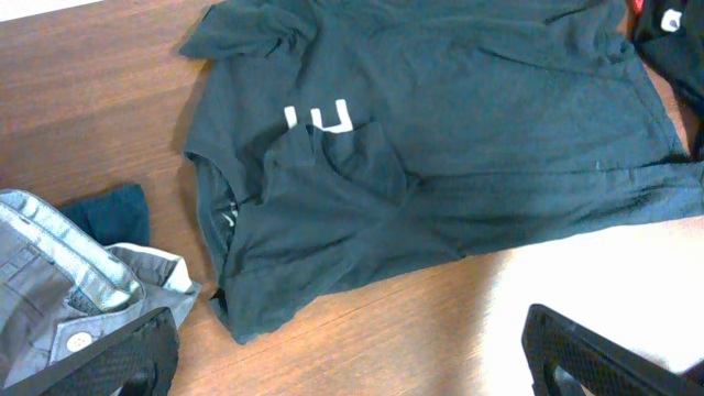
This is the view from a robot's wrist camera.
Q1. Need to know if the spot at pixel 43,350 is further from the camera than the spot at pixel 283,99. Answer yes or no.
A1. No.

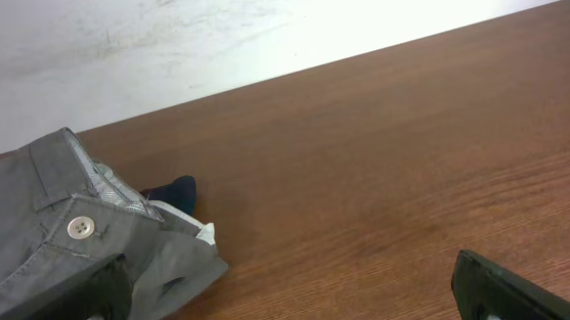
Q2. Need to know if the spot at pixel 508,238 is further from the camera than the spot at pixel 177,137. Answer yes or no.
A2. No.

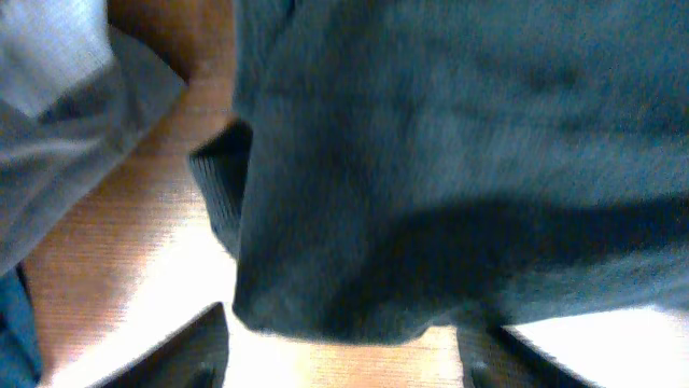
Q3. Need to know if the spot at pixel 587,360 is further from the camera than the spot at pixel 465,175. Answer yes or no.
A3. Yes.

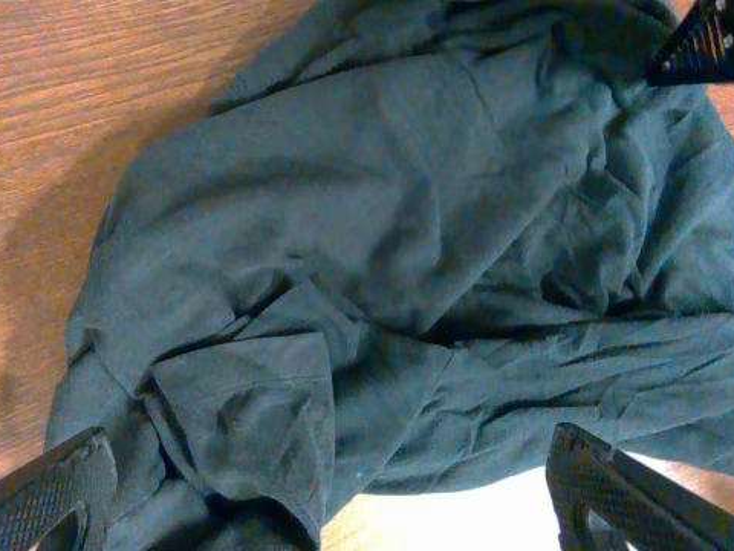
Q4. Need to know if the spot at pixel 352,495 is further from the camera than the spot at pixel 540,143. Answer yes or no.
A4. No.

